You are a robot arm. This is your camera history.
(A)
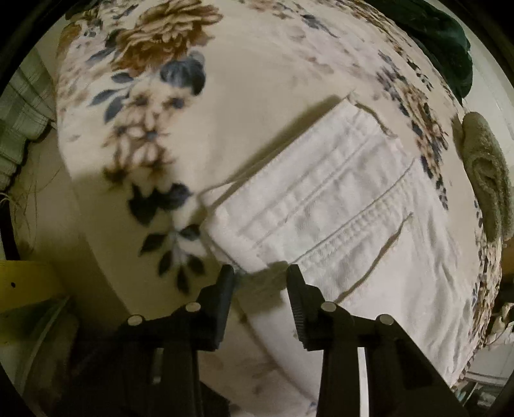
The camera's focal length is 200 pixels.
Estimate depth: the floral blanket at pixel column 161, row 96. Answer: approximately 0.13 metres
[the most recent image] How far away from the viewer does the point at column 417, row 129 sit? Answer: approximately 0.17 metres
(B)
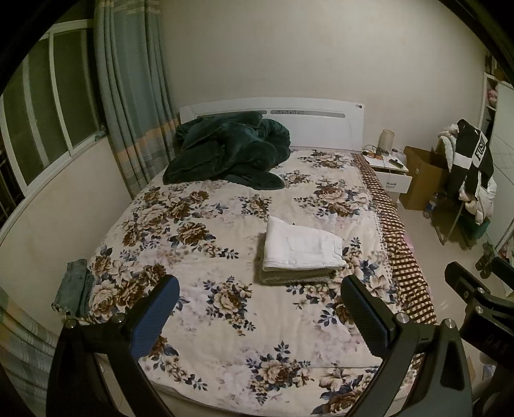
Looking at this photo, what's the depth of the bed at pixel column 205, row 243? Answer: approximately 0.86 metres
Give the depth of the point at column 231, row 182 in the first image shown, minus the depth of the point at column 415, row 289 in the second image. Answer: -0.44 metres
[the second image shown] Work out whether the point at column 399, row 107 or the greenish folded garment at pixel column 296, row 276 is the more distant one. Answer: the point at column 399, row 107
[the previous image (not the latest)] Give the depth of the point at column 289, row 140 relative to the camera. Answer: approximately 0.14 metres
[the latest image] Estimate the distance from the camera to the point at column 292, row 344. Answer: approximately 0.53 metres
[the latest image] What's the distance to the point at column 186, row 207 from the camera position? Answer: approximately 1.07 metres
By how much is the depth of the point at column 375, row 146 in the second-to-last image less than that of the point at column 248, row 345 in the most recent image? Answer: 0.40 metres
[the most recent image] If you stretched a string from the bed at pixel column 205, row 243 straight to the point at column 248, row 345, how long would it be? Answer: approximately 0.48 metres
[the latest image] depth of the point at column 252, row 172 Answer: approximately 1.21 metres
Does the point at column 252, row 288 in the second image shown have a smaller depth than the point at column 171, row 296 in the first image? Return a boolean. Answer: false
